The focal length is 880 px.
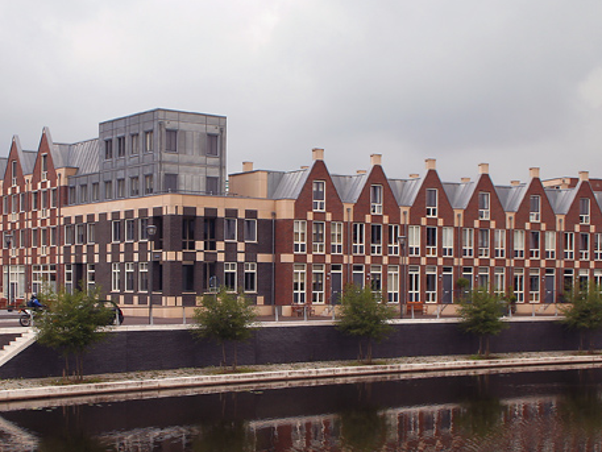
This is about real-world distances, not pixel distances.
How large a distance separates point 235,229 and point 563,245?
30.6 meters

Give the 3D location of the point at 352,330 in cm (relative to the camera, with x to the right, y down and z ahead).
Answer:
(270, 550, 4629)

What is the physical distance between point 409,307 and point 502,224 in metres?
12.7

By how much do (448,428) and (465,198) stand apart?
41174 mm

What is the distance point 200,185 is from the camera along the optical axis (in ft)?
199

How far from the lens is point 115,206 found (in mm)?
59692

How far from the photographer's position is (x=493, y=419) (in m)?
32.1

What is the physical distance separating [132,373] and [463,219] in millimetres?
35746

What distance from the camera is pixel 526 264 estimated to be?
71.7m

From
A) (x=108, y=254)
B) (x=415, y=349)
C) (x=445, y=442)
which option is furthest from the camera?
(x=108, y=254)

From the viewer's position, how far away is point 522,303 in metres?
70.9

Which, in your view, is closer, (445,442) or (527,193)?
(445,442)

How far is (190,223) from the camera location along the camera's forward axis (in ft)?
185

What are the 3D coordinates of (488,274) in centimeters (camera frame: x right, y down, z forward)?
(1457, 384, 6931)

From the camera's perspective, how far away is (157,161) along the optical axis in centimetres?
5857

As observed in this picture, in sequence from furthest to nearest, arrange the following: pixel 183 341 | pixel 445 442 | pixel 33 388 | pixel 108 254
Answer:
1. pixel 108 254
2. pixel 183 341
3. pixel 33 388
4. pixel 445 442

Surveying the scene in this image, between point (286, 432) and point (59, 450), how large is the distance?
7539 mm

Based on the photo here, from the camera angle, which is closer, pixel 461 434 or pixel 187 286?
pixel 461 434

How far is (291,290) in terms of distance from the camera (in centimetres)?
5904

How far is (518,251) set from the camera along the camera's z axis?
71606 millimetres

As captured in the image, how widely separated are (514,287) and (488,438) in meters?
43.7

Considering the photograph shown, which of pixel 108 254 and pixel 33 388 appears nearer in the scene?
pixel 33 388

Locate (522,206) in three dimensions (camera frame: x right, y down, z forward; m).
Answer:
(17.78, -1.55, 71.91)
